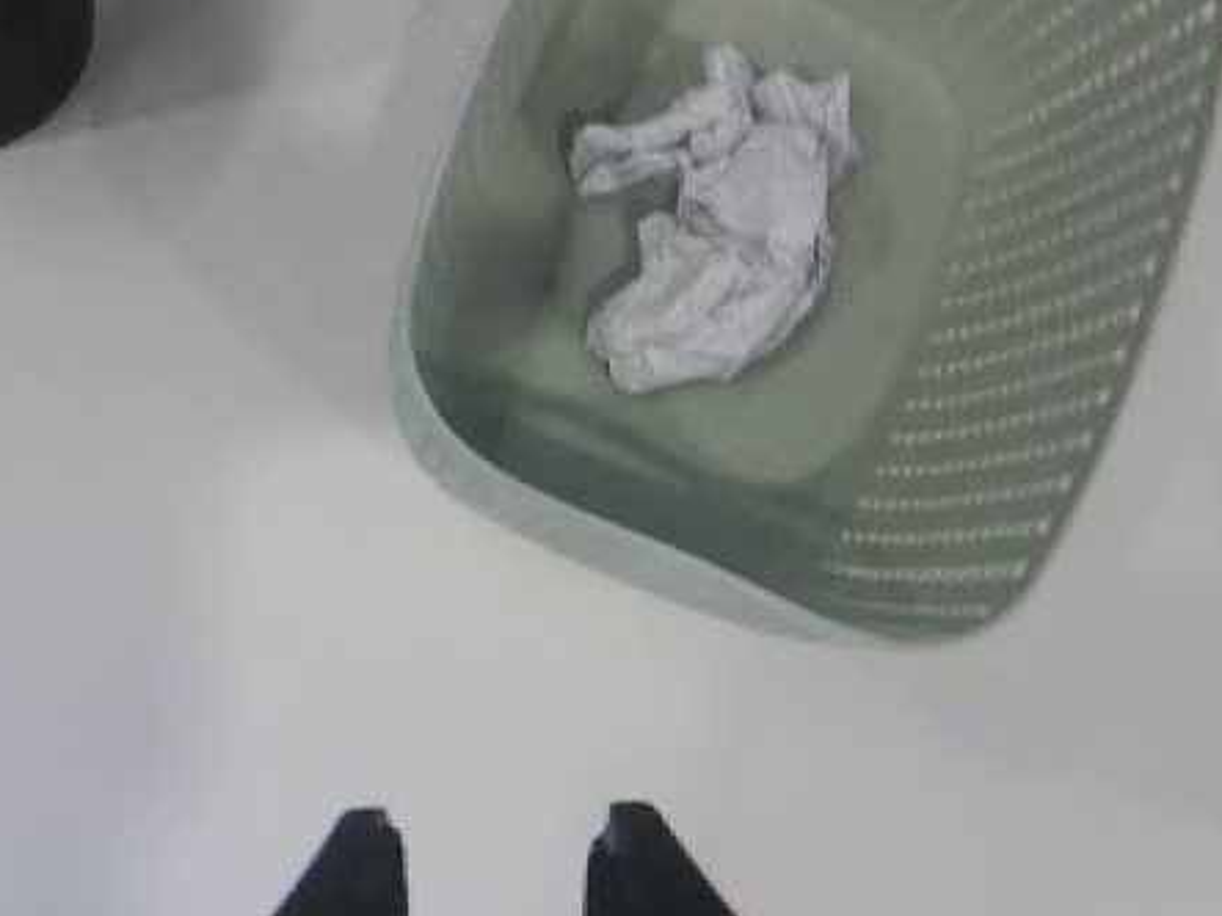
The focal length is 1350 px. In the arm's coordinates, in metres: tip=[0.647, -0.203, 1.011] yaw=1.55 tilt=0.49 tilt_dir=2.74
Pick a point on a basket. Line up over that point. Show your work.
Basket: pixel (1049, 426)
Spot straight below the gripper: (301, 691)
Gap right in the picture ≈ 0.164 m
Gap up in the picture ≈ 0.061 m
Picture right, in the arm's axes = (cos(yaw), sin(yaw)) = (cos(1.55), sin(1.55)) = (0.021, 1.000)
Picture up, in the arm's axes = (-sin(yaw), cos(yaw)) = (-1.000, 0.021)
Move = gap right × picture right + gap up × picture up = 0.164 × (0.021, 1.000) + 0.061 × (-1.000, 0.021) = (-0.058, 0.165) m
New position = tip + move = (0.647, -0.203) + (-0.058, 0.165) = (0.589, -0.038) m
Length of the move = √((-0.058)² + 0.165²) = 0.175 m
Lined up before the move (within 0.02 m)? 0.175 ≥ 0.02, so no
